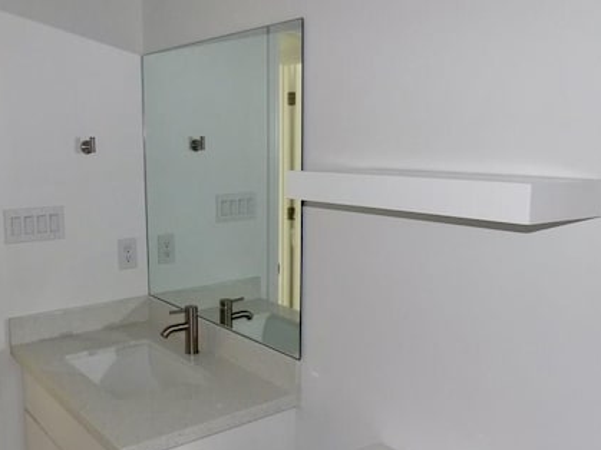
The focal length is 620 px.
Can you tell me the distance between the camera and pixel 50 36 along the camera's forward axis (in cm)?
211

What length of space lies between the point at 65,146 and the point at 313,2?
1.07 m

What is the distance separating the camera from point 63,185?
2.19 metres

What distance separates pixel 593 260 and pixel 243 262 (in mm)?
1190

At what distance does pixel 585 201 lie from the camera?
1.09 metres

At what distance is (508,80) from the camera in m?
1.24

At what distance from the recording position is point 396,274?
149 cm

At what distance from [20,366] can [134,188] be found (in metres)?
0.76

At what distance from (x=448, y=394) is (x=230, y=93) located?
120 cm

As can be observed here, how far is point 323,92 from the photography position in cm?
164

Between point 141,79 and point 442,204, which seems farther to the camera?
point 141,79

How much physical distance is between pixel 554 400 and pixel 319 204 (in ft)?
2.46

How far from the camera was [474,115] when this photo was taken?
130cm

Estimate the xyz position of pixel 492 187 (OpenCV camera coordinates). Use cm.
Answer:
(32, -6, 107)

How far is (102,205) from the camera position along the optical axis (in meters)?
2.29

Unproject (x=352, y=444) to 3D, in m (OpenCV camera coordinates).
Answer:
(0.13, 0.58, 1.65)

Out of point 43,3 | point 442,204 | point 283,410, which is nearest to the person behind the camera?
point 442,204

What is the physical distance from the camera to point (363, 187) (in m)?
1.28

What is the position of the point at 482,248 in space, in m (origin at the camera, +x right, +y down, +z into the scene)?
(0.38, 0.05, 1.31)

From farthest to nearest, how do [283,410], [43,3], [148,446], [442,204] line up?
1. [43,3]
2. [283,410]
3. [148,446]
4. [442,204]

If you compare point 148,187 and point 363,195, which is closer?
point 363,195

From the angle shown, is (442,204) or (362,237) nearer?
(442,204)

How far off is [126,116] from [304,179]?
1159mm
